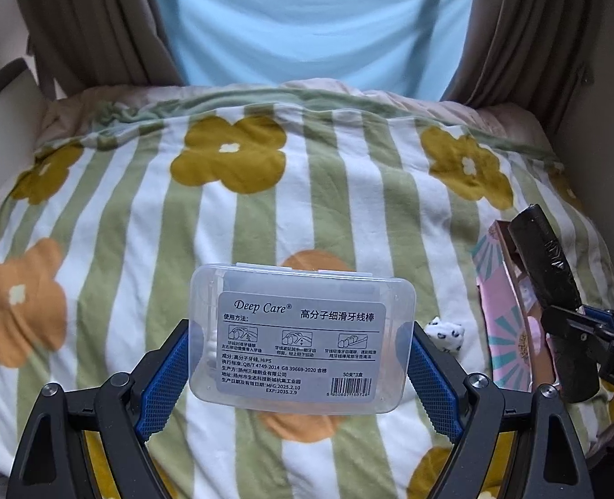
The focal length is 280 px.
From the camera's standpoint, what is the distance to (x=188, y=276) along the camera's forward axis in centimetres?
40.7

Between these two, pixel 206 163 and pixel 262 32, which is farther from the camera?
pixel 262 32

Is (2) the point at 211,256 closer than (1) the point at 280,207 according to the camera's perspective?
Yes

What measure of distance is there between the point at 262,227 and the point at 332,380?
0.390 meters

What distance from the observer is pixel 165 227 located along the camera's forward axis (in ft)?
1.440

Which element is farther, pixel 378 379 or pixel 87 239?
pixel 87 239

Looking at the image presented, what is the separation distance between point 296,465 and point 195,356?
30.0 cm

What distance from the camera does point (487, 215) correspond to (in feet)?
1.617

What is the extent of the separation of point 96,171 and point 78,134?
0.249 metres

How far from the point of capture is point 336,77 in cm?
90.9

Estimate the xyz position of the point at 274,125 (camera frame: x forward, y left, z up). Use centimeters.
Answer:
(59.7, 7.5, 28.9)

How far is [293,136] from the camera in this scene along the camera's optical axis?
1.947ft

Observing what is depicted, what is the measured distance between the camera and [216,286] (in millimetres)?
95

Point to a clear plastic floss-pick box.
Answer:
(300, 339)

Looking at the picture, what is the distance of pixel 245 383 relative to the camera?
9.1cm

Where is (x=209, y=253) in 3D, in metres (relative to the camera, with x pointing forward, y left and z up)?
(0.428, 0.157, -0.007)

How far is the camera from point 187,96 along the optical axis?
2.156 ft

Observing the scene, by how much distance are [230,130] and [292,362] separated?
61.6cm
